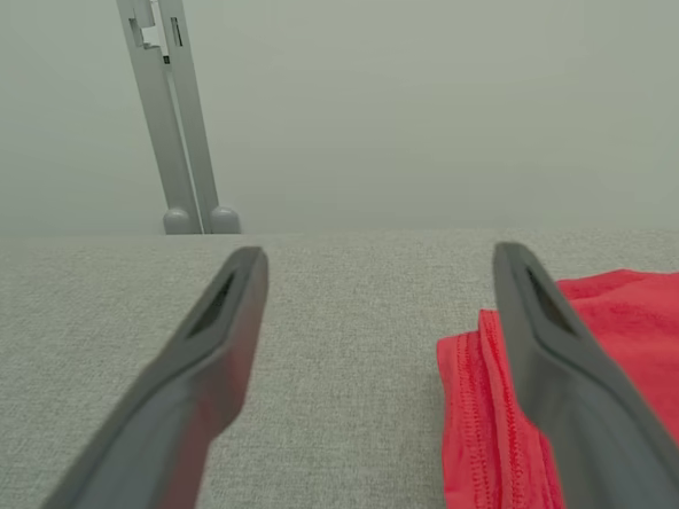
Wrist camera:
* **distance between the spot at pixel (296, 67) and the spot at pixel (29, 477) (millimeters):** 573
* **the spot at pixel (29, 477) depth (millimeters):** 271
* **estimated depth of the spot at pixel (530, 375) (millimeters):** 87
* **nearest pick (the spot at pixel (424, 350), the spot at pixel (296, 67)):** spot at pixel (424, 350)
